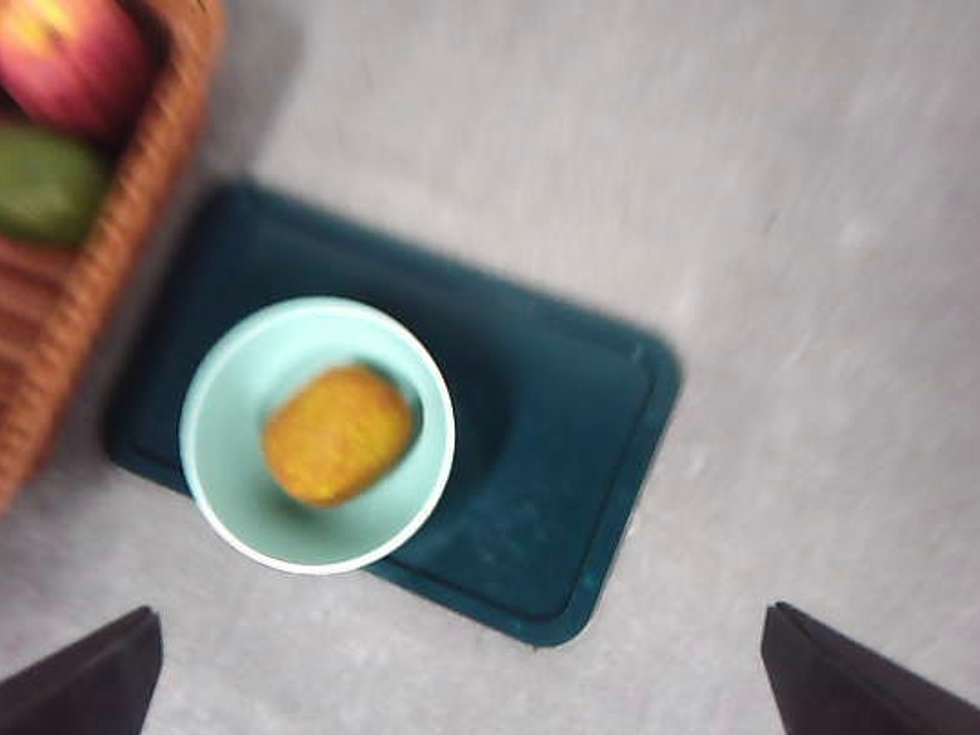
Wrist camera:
[INFO] L/R offset from the jaws to the orange-brown fruit located at (339, 432) (inches): left by 2.2
[INFO] end effector lateral offset to the dark rectangular tray located at (573, 437) (inches): right by 2.2
[INFO] the mint-green bowl located at (224, 477) side relative to gripper (left/right): left
[INFO] fingertips to the mint-green bowl located at (224, 477) along approach axis (inches): 9.4
